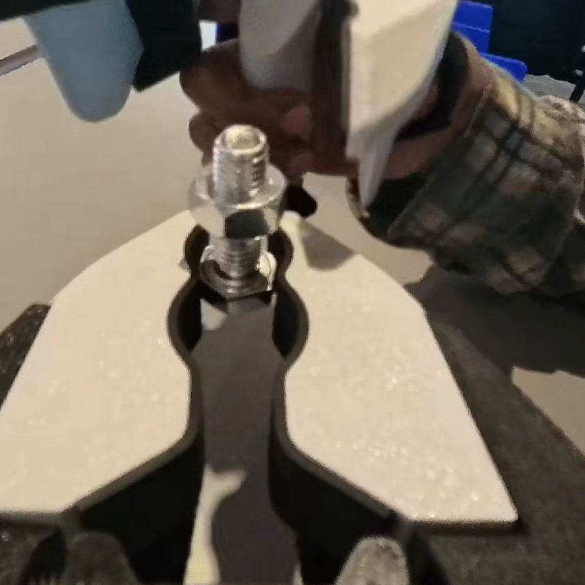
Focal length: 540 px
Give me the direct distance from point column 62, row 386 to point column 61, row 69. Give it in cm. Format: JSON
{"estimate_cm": 12.3}

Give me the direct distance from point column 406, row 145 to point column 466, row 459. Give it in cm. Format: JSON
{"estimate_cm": 18.1}

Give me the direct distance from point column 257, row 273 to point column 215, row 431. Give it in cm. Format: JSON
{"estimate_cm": 16.4}

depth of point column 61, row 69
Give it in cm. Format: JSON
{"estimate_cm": 15.9}

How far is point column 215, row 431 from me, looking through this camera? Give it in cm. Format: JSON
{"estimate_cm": 25.9}

